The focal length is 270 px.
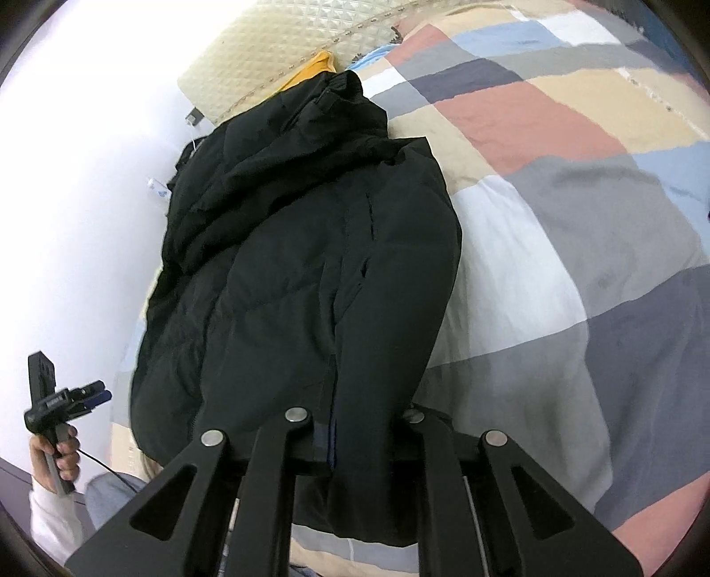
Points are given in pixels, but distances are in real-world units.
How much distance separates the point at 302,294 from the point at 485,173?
212mm

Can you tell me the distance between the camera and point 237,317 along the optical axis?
0.241 meters

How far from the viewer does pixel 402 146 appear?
259 millimetres

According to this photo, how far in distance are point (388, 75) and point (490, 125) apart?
1.343 ft

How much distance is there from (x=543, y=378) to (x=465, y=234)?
0.134 m

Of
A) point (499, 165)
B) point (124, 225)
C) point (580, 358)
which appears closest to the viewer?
point (580, 358)

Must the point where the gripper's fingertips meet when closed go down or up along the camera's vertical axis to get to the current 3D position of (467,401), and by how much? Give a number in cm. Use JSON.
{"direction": "down", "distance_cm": 3.4}

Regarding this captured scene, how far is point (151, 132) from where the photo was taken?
1136 millimetres

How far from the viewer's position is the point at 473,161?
0.251 meters

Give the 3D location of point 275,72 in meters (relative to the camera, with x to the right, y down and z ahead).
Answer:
(-0.311, -0.896, 0.819)

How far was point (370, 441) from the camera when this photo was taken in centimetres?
7.8

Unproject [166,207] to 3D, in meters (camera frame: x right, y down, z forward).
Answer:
(-1.065, -0.488, 1.263)

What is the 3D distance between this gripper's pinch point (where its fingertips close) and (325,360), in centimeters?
5.0

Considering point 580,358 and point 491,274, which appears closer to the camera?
point 580,358

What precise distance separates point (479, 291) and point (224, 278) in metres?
0.282

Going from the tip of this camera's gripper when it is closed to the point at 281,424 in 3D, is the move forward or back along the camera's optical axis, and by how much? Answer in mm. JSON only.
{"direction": "back", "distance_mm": 53}

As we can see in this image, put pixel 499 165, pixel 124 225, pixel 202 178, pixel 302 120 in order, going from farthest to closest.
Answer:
pixel 124 225 → pixel 202 178 → pixel 302 120 → pixel 499 165

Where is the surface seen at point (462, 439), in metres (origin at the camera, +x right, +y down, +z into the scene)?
(0.035, 0.046, 0.073)

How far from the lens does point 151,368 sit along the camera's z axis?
12.87 inches

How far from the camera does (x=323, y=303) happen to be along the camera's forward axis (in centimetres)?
20.3

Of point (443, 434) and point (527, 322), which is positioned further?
point (527, 322)

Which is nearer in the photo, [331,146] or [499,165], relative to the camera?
[499,165]

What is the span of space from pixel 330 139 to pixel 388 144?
0.223 ft

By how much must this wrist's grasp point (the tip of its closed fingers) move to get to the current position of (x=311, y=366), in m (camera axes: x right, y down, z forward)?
(-0.028, 0.013, 0.048)

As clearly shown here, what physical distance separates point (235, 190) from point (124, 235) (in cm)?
127.6

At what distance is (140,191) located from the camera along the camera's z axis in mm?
1112

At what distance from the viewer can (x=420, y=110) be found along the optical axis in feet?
1.177
